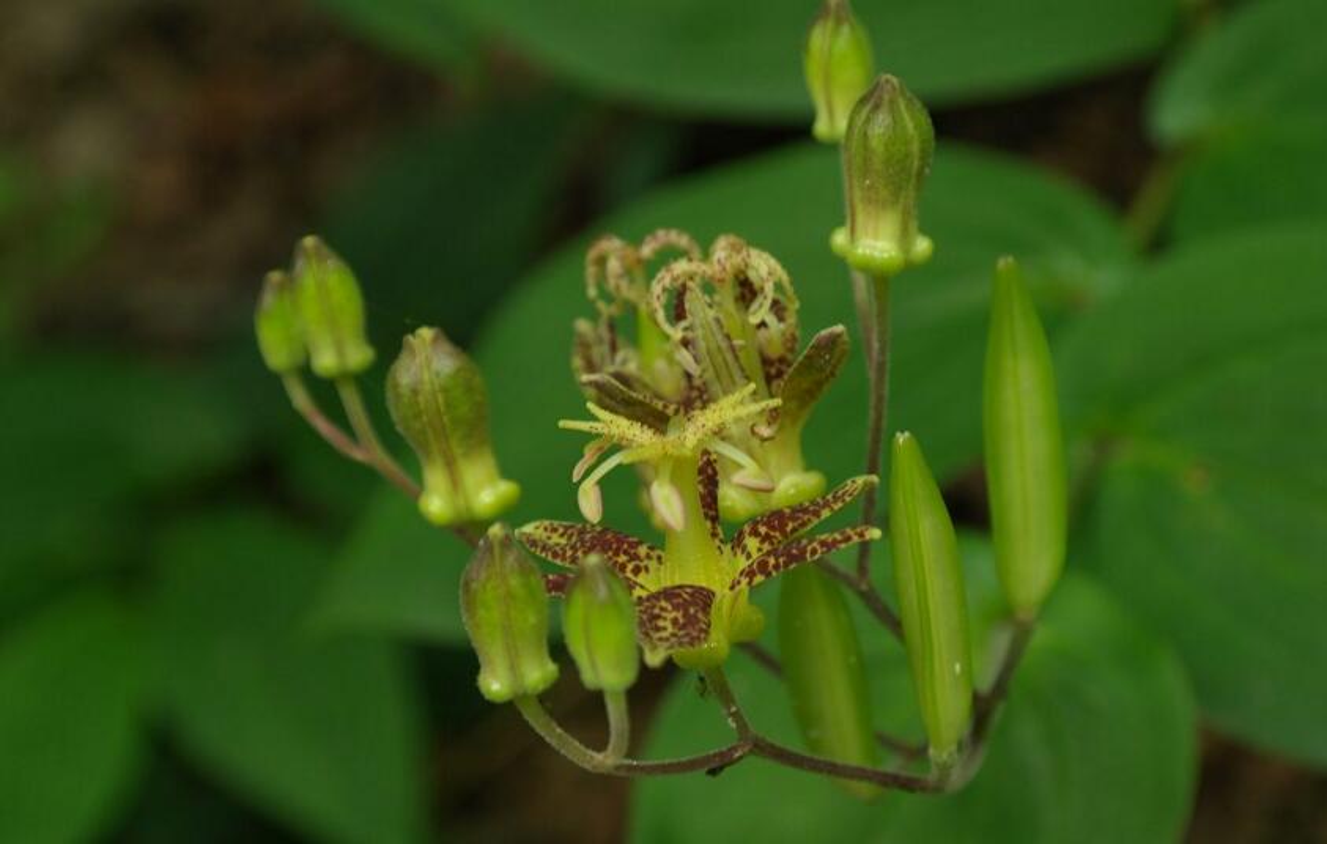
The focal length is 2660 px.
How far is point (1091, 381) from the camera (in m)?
0.291
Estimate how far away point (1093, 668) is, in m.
0.268
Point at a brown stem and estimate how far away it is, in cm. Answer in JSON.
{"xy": [876, 411], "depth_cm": 22.2}
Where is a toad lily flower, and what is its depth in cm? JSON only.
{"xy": [699, 562], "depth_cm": 21.5}
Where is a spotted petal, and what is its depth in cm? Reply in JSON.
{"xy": [800, 553], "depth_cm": 20.7}
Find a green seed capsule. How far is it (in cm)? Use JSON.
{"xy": [1022, 447], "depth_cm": 22.1}
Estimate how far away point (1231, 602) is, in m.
0.275
